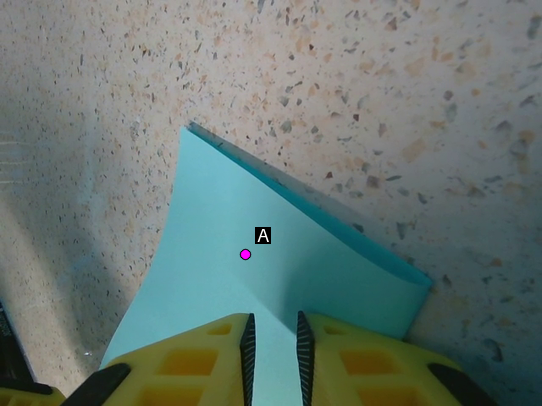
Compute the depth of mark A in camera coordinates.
10.6 cm.
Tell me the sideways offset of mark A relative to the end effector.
1.0 cm to the left.
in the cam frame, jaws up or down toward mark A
Up.
